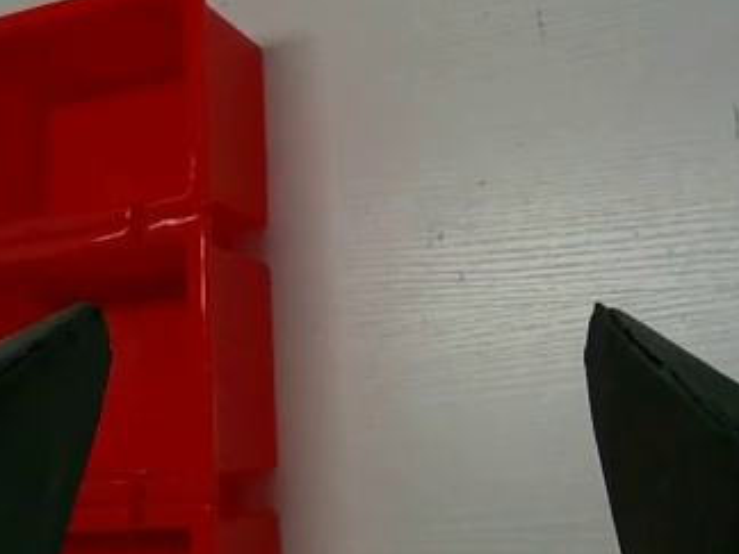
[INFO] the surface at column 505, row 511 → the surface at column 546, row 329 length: 3.2 in.
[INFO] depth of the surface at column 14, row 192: 19.6 in.
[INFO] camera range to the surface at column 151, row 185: 19.4 in.
